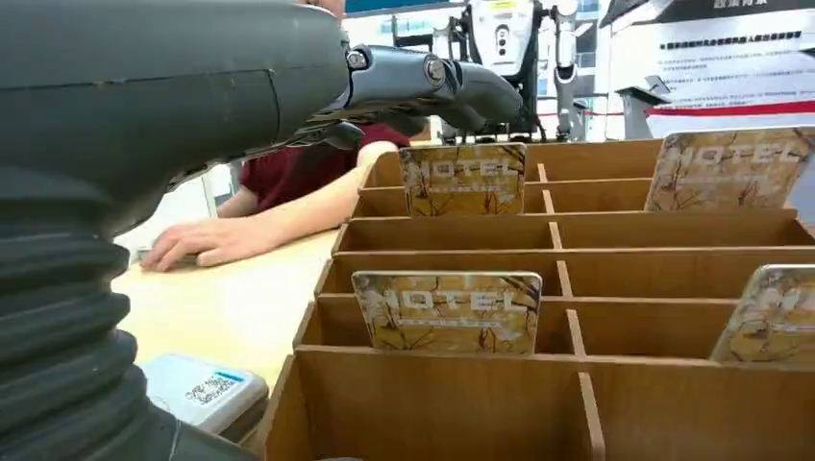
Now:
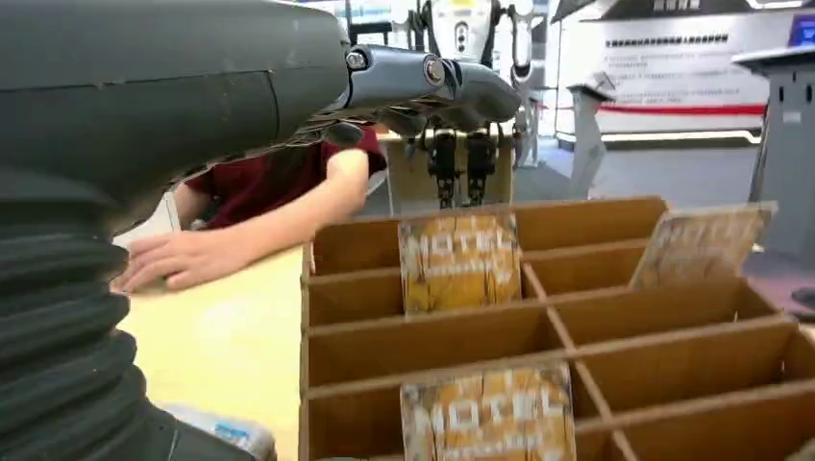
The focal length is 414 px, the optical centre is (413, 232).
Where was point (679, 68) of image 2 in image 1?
[743, 69]
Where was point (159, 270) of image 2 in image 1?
[191, 247]
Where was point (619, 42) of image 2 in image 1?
[675, 45]
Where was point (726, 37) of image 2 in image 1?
[798, 34]
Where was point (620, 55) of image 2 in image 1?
[676, 58]
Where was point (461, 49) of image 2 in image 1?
[502, 53]
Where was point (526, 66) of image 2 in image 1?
[569, 68]
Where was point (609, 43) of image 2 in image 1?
[664, 46]
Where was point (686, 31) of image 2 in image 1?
[752, 29]
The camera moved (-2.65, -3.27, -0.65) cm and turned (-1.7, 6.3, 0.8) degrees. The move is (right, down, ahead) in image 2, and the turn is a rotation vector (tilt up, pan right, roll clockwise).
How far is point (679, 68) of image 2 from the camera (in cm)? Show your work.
In image 1: (743, 69)
Lens distortion: small
Corrected for the turn = (743, 69) rotated by (1.7, -6.3, -0.8) degrees = (675, 64)
Parallax in x = 675 - 679 = -4 px, too small to triangulate
Depth by eye: about 343.7 cm
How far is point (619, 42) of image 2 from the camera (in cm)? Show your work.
In image 1: (675, 45)
Lens distortion: small
Corrected for the turn = (675, 45) rotated by (1.7, -6.3, -0.8) degrees = (616, 39)
Parallax in x = 616 - 619 = -3 px, too small to triangulate
Depth by eye: about 350.0 cm
